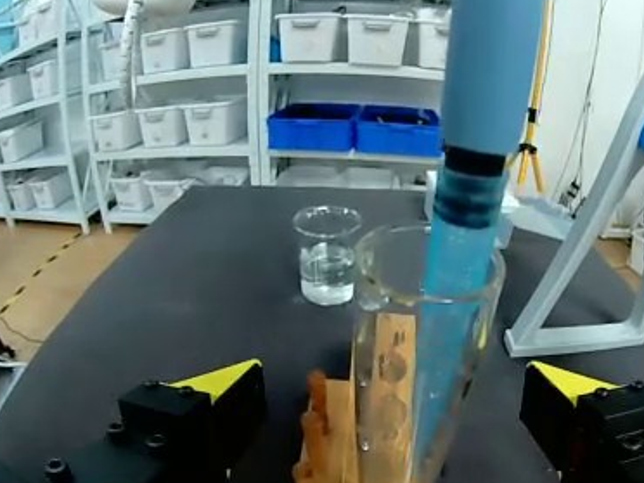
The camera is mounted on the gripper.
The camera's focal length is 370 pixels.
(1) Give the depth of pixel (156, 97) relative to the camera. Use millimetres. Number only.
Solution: 2210
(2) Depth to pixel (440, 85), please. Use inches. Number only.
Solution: 78.6
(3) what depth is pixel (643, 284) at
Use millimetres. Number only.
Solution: 245
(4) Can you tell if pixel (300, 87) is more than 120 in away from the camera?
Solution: No.
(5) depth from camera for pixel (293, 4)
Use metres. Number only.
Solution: 1.805
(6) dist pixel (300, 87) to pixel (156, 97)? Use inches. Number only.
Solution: 40.3
